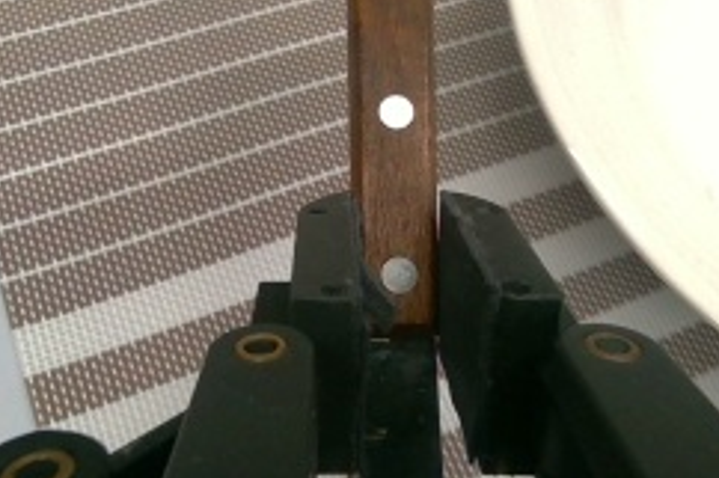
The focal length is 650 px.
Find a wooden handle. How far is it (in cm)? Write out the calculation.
Location: (405, 46)
Endpoints: (352, 106), (432, 104)
Span in pixels = sqrt((432 - 352)**2 + (106 - 104)**2) = 80 px
Actual span ~ 1.2 cm
Depth = focal length * actual span / span in pixels = 650 * 1.2 / 80 = 9.8 cm
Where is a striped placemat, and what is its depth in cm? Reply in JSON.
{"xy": [138, 1], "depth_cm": 17.8}
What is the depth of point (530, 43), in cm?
14.0
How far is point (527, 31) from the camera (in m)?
0.141
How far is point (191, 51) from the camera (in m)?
0.174
